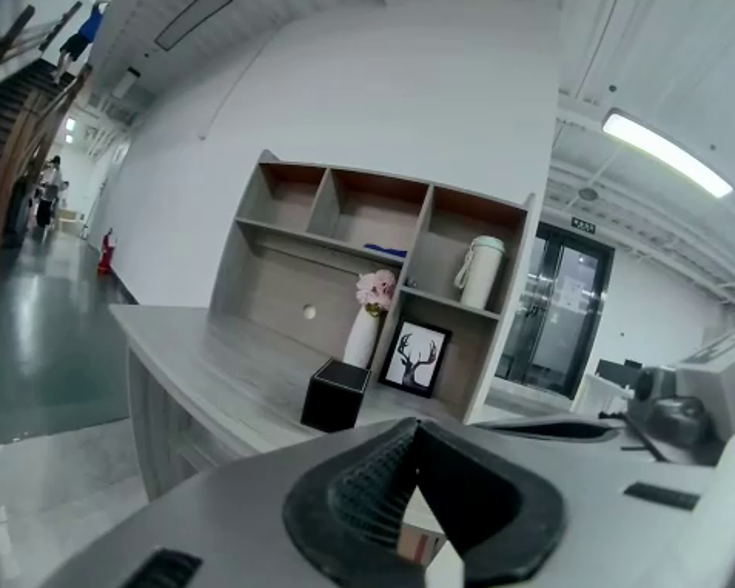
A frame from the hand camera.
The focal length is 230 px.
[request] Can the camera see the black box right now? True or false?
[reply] True.
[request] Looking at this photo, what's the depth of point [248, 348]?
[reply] Approx. 59.1 cm.
